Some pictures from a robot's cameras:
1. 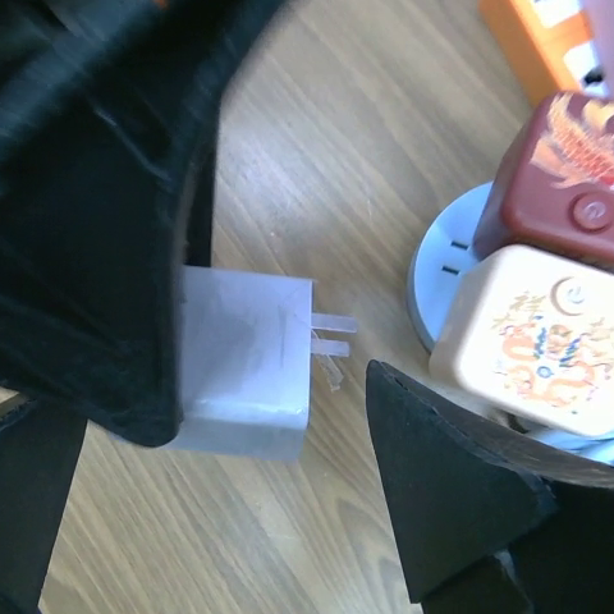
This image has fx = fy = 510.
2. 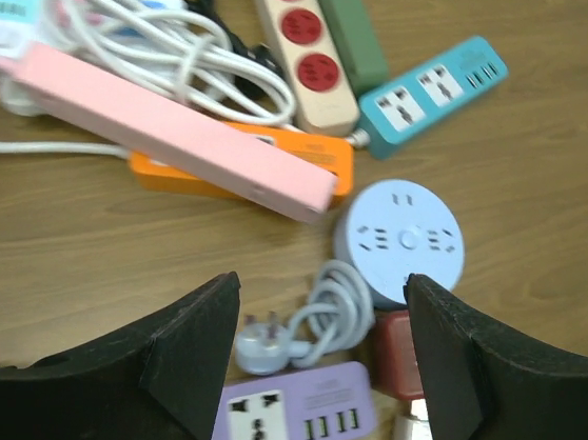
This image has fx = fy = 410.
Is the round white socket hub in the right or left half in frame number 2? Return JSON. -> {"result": "right"}
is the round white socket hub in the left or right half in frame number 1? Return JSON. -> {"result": "right"}
